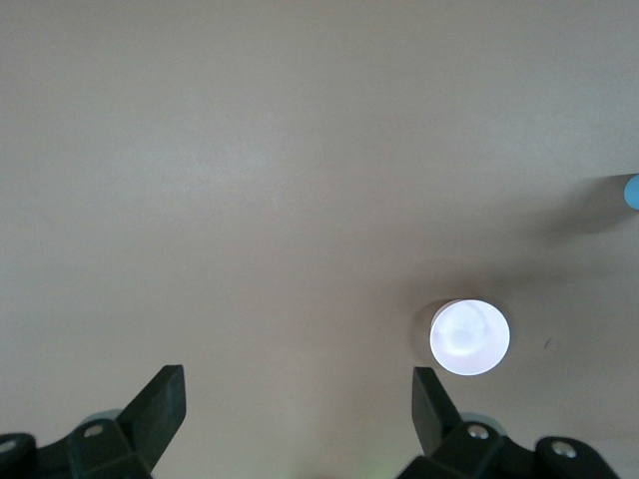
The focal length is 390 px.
Not the length, the width: how wide is the pink bowl near (x=470, y=336) (cm)?
12.5 cm
